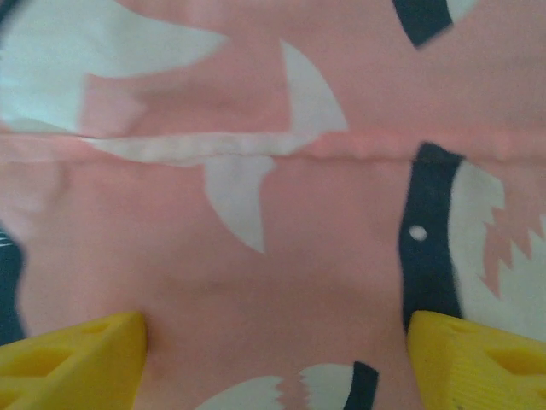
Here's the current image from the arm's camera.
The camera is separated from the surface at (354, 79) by 0.097 m.
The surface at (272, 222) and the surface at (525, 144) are 0.074 m apart.
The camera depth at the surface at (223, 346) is 0.097 m.
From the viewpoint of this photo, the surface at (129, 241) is 0.098 m away.
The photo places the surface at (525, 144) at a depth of 0.092 m.
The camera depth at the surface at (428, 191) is 0.095 m.
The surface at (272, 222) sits 0.097 m from the camera.
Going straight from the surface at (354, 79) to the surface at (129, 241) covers 0.081 m.
